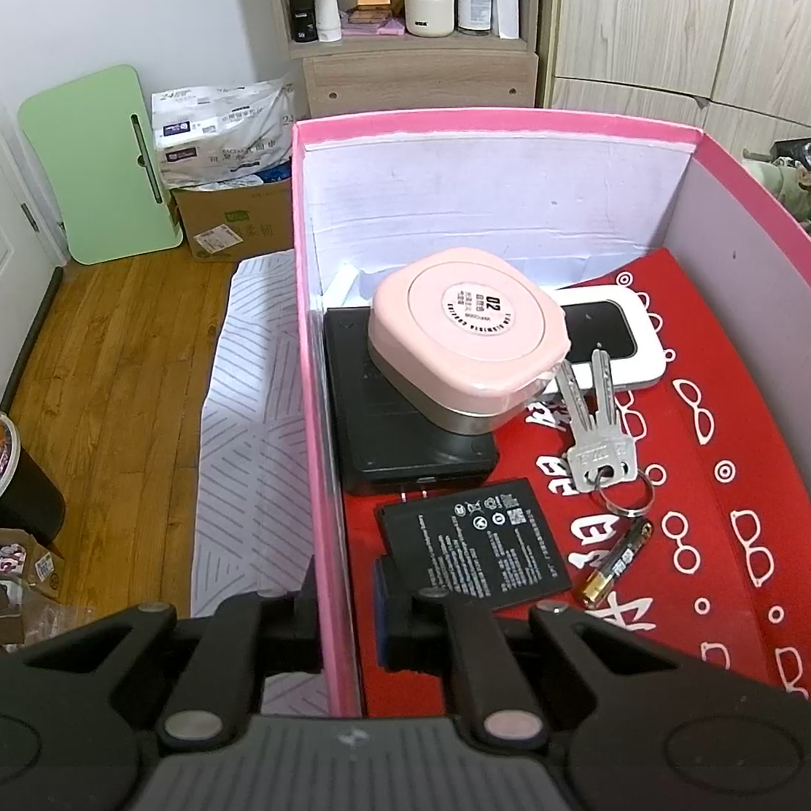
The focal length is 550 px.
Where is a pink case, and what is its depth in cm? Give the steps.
Location: (464, 334)
Opposite edges: (399, 269), (532, 398)
Apparent size = √((532 - 399)² + (398 - 269)²) = 185 px
True size ≈ 7.3 cm
Depth = focal length × true size / apparent size = 550 × 7.3 / 185 = 21.7 cm
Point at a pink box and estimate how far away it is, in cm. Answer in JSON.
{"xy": [566, 196], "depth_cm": 24.0}
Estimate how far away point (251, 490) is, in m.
0.223
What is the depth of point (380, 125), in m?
0.210
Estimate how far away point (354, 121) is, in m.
0.208
